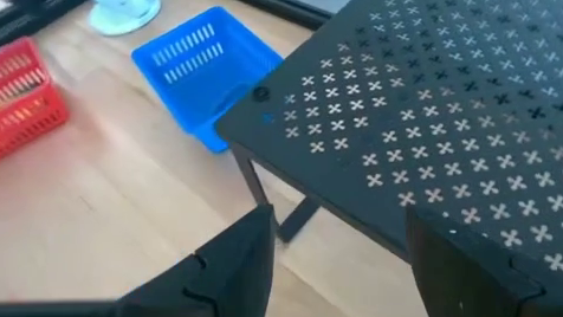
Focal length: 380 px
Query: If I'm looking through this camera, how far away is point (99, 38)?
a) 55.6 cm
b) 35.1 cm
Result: a
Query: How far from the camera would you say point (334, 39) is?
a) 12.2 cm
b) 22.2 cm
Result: b
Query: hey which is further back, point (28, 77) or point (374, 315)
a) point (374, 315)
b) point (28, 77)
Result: b
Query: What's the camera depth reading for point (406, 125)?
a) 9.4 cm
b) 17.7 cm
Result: b
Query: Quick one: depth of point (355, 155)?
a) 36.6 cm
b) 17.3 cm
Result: b
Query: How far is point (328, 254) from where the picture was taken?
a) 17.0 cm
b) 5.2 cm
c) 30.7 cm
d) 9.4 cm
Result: c
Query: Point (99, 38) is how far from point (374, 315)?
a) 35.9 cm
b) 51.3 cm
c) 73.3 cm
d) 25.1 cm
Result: b
